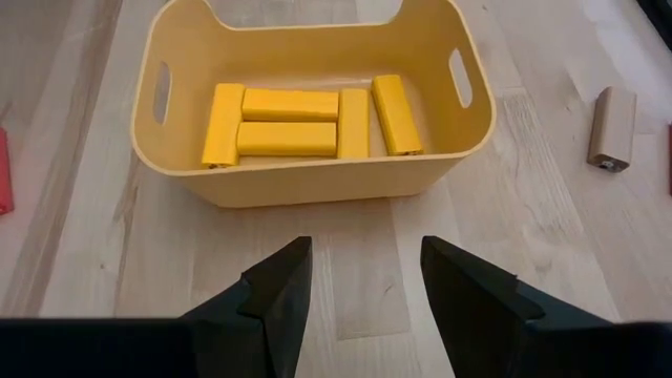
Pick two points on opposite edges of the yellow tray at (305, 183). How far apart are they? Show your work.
Physical span ≈ 20.1 cm
Opposite edges: (135, 103), (492, 103)
Span in pixels = 492 - 135 = 357 px
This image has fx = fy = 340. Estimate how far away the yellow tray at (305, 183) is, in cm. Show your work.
Distance = focal length · physical span / span in pixels = 340 · 20.1 / 357 = 19.1 cm
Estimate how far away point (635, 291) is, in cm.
22.6
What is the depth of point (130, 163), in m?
0.26
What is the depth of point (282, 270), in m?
0.08
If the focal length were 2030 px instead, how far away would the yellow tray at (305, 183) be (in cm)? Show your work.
Distance = focal length · physical span / span in pixels = 2030 · 20.1 / 357 = 114.3 cm
